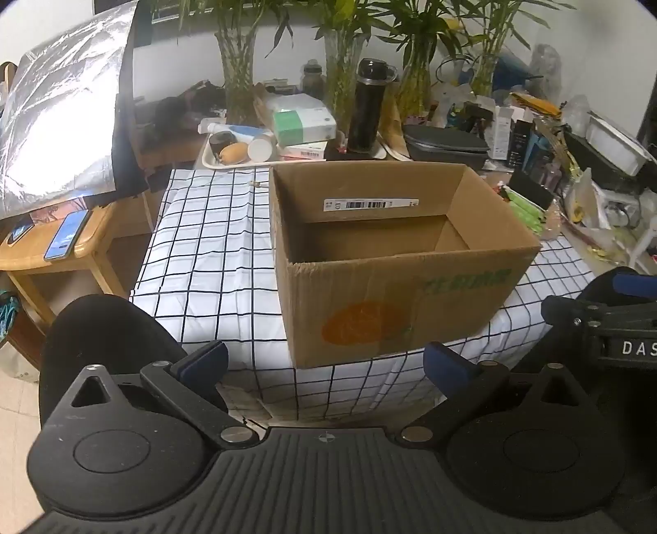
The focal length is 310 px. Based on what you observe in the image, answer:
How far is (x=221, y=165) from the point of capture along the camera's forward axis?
61.3cm

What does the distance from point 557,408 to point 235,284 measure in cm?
40.0

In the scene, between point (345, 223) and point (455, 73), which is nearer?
point (345, 223)

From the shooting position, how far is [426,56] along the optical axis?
646 millimetres

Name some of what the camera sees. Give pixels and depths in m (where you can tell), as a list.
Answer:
- phone [68, 234]: 0.478 m
- barcode label [370, 203]: 0.377 m
- open cardboard box [394, 263]: 0.232 m
- counter [214, 255]: 0.447 m
- black flask [366, 111]: 0.596 m
- wooden side table [31, 254]

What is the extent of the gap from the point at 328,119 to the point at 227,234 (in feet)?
1.17

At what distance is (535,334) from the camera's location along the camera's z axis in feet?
1.38

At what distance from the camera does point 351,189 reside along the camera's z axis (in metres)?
0.36

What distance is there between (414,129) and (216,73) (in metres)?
0.88

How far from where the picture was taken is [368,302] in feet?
0.85

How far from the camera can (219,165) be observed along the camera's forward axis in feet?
2.02

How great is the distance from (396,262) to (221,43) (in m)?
0.69

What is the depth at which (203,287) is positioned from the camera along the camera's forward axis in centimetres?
40.2

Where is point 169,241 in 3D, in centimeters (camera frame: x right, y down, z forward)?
(-26.3, -5.3, 46.4)

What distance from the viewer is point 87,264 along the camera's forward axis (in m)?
0.51

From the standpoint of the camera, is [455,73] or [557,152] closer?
[557,152]

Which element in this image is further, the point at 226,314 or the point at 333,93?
the point at 333,93

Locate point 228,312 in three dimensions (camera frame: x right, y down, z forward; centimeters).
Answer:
(-12.5, 5.1, 37.7)
